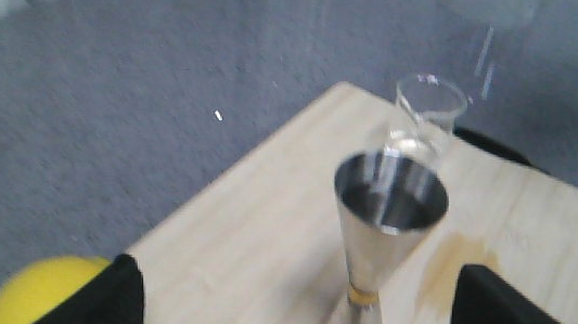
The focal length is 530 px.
In this image, how far are the gripper's fingertips from the jigger near (390, 199)? (in centimeters)
Answer: 12.4 cm
How far forward along the gripper's pointing direction does the lemon near (36, 289) sit relative to the gripper's fingertips? (in centimeters)
Answer: 8.7 cm
Which direction and how far sideways to align the fingertips with the lemon near (36, 289)? (in centimeters)
Answer: 10.5 cm left
